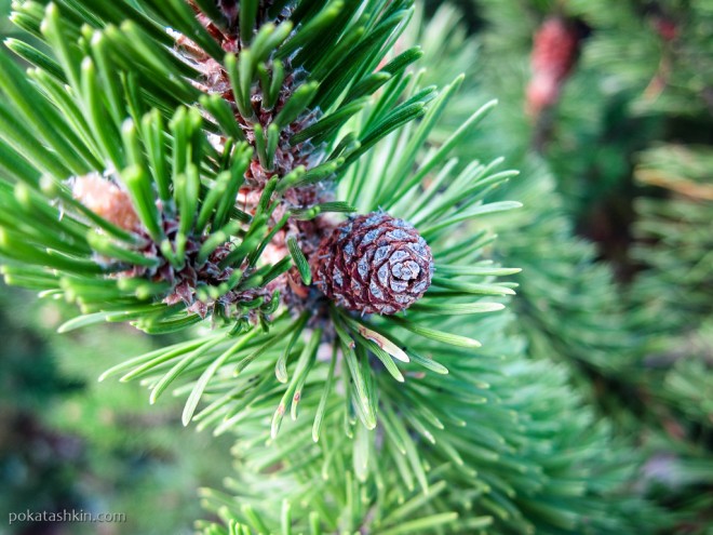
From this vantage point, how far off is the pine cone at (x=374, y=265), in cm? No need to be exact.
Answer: 15 centimeters
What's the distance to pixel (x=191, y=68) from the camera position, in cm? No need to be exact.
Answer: 14 centimeters
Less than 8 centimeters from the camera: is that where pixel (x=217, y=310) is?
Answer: nope
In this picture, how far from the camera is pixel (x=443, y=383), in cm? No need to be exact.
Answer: 18 centimeters
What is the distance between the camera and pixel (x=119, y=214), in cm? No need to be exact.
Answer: 12 centimeters
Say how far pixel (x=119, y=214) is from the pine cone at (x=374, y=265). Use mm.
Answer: 52 millimeters
